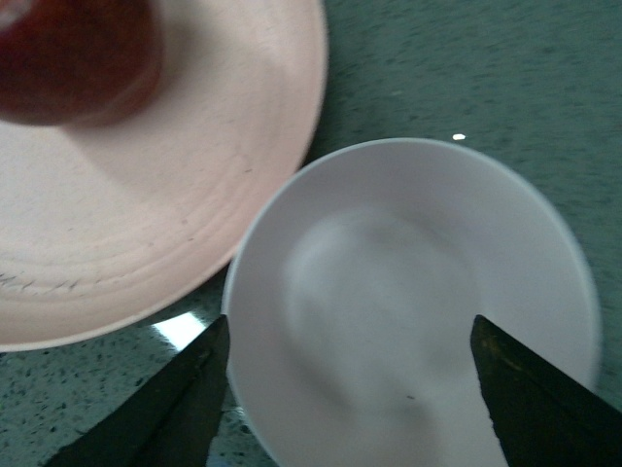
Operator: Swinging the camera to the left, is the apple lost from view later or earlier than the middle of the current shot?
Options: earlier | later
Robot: later
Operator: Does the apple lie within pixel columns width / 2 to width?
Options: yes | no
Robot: no
